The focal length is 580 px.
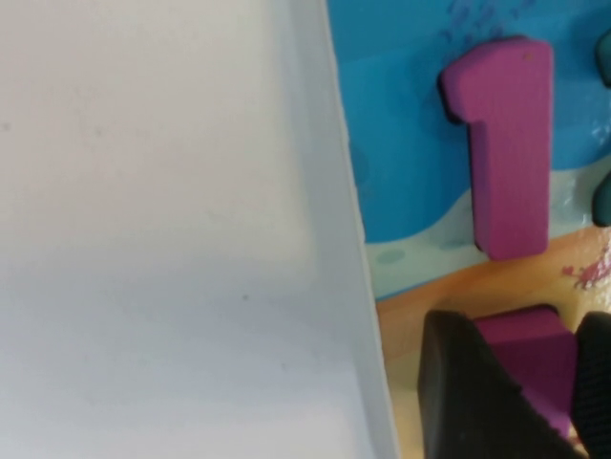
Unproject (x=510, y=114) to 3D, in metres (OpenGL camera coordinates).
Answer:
(0.033, 0.020, -0.095)

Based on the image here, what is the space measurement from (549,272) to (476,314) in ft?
0.053

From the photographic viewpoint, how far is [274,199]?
4.56 inches

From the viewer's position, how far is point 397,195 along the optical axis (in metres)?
0.106

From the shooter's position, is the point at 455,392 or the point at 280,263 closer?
the point at 455,392

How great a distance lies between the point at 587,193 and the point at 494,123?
1.10 inches

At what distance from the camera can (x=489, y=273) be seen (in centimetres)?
11.4

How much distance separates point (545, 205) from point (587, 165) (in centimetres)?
1.3

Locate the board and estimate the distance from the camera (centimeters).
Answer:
[410, 143], 10.2 centimeters

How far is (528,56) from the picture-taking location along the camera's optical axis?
0.092 metres

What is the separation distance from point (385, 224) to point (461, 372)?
1.28 inches

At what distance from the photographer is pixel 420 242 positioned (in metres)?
0.111

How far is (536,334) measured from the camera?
0.110 m

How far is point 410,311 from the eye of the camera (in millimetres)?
118

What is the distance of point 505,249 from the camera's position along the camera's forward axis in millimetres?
105

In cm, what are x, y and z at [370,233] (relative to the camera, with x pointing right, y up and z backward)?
(1.2, 0.0, -11.0)

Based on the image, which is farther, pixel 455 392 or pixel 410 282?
pixel 410 282
